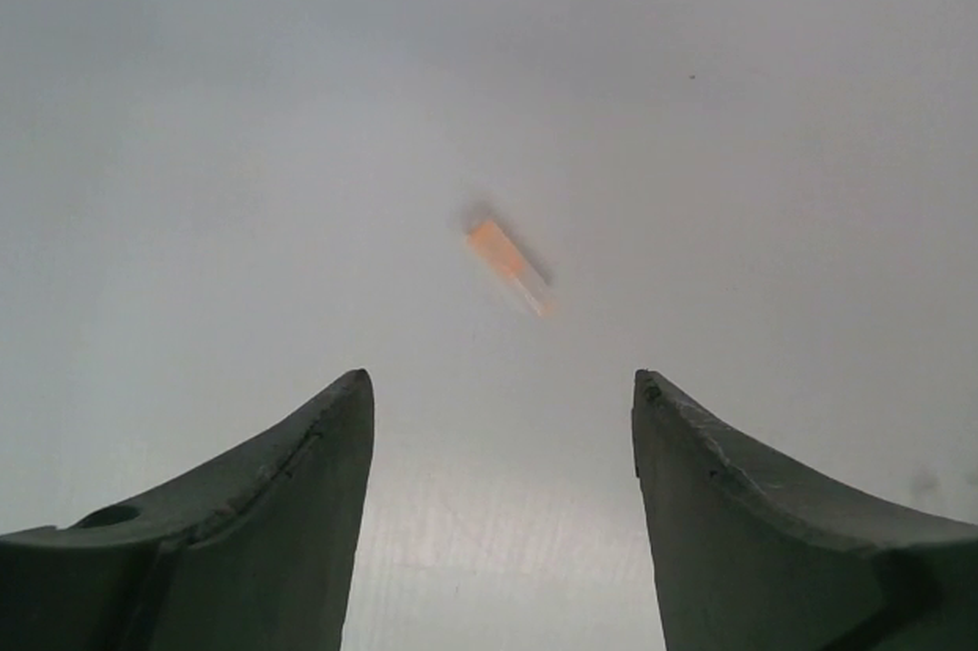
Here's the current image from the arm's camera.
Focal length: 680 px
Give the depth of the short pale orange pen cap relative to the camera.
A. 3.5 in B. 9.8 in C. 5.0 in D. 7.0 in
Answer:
B
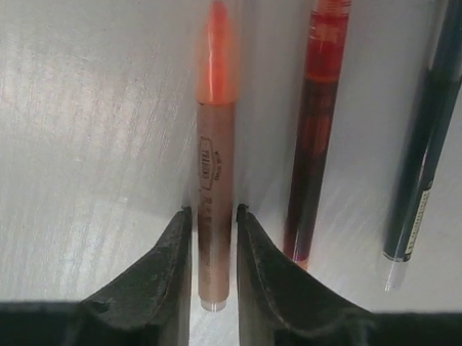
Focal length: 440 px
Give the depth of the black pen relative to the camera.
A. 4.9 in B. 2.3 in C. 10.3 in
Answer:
A
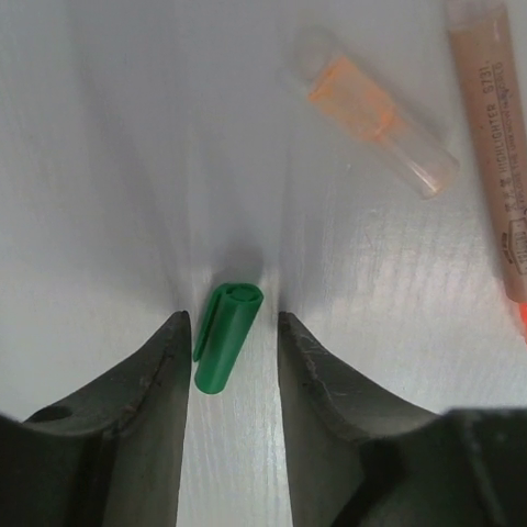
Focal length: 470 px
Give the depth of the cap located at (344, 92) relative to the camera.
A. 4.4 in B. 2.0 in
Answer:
A
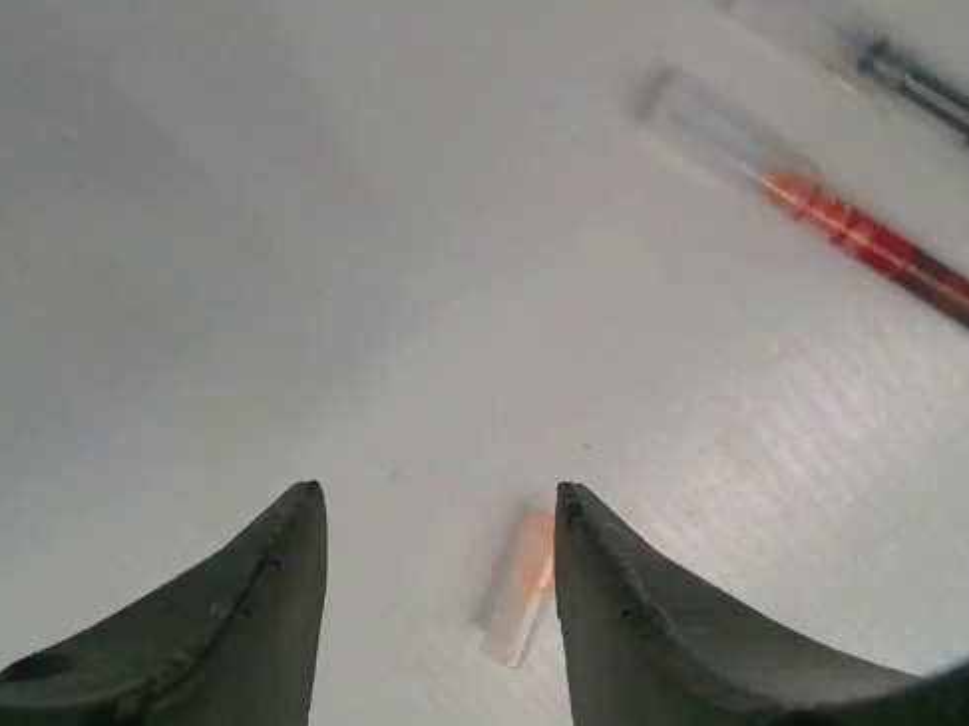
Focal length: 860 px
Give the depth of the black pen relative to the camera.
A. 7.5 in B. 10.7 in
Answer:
A
